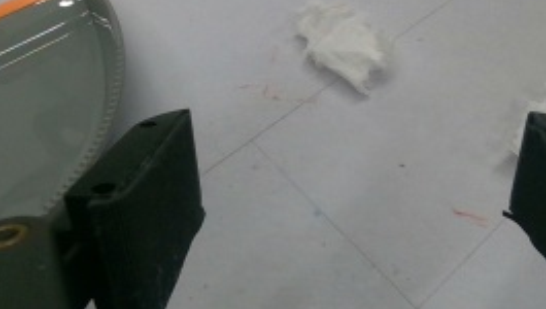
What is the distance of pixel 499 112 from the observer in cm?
18.4

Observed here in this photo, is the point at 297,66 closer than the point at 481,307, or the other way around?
the point at 481,307

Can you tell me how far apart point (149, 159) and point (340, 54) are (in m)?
0.134

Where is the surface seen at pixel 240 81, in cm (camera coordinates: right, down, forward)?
(-1.4, -3.3, 20.7)

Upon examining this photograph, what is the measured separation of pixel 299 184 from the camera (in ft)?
0.578

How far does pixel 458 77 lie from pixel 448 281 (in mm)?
95

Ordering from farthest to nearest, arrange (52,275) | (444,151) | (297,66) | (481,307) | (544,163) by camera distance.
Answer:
1. (297,66)
2. (444,151)
3. (481,307)
4. (544,163)
5. (52,275)

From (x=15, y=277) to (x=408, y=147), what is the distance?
0.147m

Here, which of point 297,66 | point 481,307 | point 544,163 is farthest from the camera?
point 297,66

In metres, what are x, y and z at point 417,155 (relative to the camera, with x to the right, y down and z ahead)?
(0.059, 0.000, 0.177)

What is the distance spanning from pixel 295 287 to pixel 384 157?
63 mm

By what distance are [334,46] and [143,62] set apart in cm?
8.9

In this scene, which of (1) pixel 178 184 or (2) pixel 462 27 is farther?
(2) pixel 462 27

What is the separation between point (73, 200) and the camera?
0.078 m

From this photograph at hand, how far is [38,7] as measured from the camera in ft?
0.774

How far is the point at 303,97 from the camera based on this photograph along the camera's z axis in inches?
7.81

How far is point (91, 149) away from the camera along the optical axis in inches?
5.70

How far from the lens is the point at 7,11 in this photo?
236mm

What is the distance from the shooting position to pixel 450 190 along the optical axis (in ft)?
0.550

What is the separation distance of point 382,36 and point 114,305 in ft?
0.560

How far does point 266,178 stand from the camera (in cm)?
17.9

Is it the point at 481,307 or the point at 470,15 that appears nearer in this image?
the point at 481,307

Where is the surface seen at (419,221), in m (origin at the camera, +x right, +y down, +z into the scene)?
(0.055, 0.025, 0.163)
